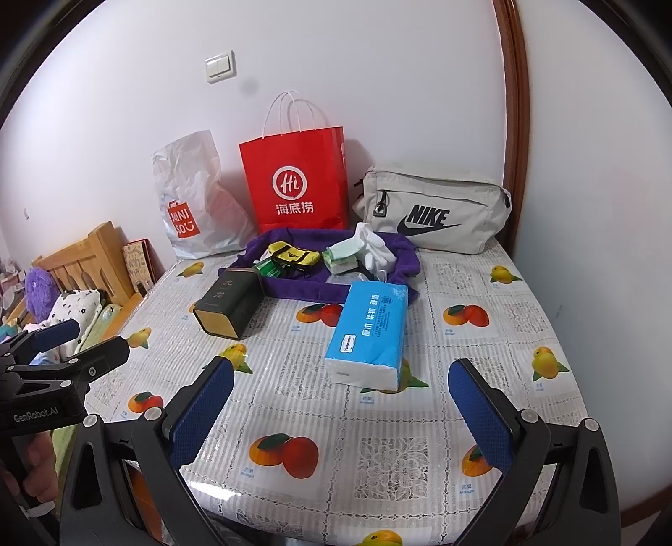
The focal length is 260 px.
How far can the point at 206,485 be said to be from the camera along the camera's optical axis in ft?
0.674

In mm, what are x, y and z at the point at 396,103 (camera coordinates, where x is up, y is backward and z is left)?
(470, -534, -142)

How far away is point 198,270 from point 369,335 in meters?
0.499

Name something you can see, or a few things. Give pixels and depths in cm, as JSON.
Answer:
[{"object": "purple cloth tray", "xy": [311, 290], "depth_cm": 45.1}, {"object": "red paper bag", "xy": [296, 185], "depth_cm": 56.0}, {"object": "white Miniso plastic bag", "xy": [189, 201], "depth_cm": 50.8}, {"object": "green-white pack", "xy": [342, 256], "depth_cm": 47.7}, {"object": "blue tissue pack", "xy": [369, 336], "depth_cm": 31.1}, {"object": "dark tea tin", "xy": [229, 304], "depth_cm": 37.9}]

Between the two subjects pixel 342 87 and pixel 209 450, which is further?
pixel 342 87

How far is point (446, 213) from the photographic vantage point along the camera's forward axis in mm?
518

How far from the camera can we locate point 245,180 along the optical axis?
26.60 inches

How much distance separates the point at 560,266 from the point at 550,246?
6.1cm

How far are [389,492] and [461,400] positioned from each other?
19.8cm

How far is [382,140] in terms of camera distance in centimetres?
59.9

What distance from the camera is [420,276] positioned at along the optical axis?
1.611 ft

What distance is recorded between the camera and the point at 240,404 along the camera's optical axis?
0.303m

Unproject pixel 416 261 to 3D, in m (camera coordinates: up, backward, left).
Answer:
(0.046, -0.479, -0.144)

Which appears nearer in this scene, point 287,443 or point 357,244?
point 287,443

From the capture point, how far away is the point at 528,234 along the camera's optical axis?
23.10 inches

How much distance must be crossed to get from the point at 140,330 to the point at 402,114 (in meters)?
0.807

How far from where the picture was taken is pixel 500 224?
1.772ft

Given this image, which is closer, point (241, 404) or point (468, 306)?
point (241, 404)
